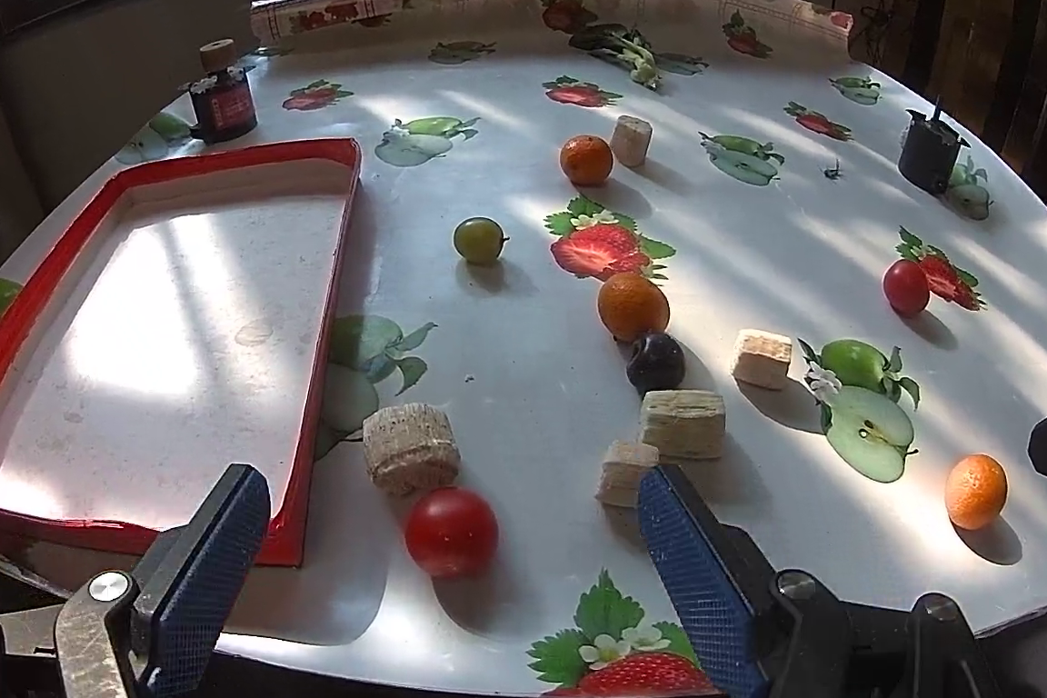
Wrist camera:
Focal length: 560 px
Q1. Suppose the lens faces north horizontally: is the small beige block at column 760, row 353 more to the east or west of the image centre?
A1. east

Q2. In a photo editor, should I drag the small beige block at column 760, row 353 left or right to bring it horizontally closer to the red cherry tomato at column 452, row 533?
A2. left

Q3. Which direction, as seen by the camera, would carry the red cherry tomato at column 452, row 533 toward the large orange at column 633, row 308 rather than away from it: right or left?
A3. right

